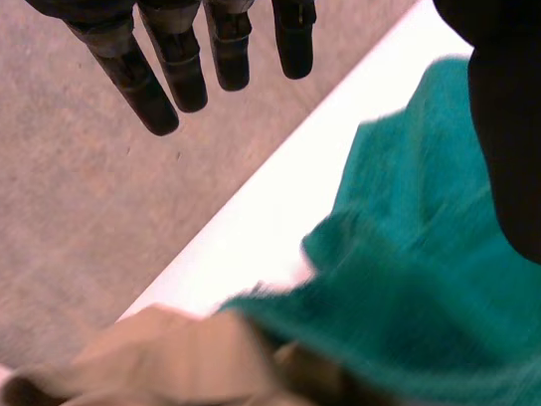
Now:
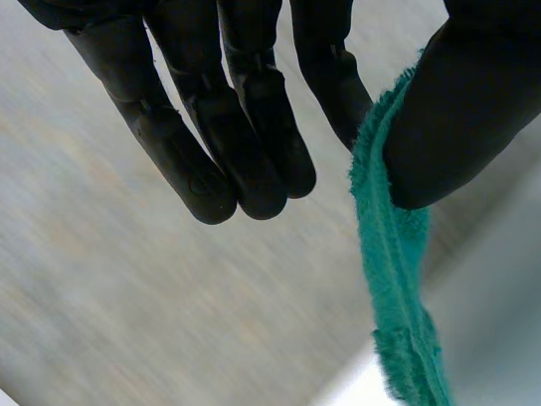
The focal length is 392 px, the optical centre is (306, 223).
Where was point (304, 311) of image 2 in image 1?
[167, 158]
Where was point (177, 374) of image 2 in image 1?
[30, 228]
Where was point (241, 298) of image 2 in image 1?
[92, 143]
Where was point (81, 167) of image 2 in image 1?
out of view
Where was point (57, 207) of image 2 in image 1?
out of view
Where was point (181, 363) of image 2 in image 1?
[32, 216]
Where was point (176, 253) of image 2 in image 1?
[0, 90]
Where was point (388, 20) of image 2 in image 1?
out of view
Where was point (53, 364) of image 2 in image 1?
out of view
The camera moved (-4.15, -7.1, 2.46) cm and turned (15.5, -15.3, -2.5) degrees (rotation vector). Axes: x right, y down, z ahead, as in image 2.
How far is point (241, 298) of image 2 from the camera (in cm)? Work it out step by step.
Same point in image 1: (92, 143)
Lens distortion: small
Without the rotation = (92, 143) rotated by (-15.5, 15.3, 2.5) degrees = (217, 247)
Shift in y = 247 - 298 = -51 px
Pixels from centre = 247 - 223 = 24 px
Depth = (focal length · move down - pixels from centre · move ahead) / shift = (392 · (-7.1) - 24 · 2.46) / (-51) = (-2783.2 - 59.04) / (-51) = -2842.24 / (-51) = 55.7 cm
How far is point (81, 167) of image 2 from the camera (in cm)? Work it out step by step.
Same point in image 1: out of view, so can't triangulate
Depth by eye ≈ 50.2 cm
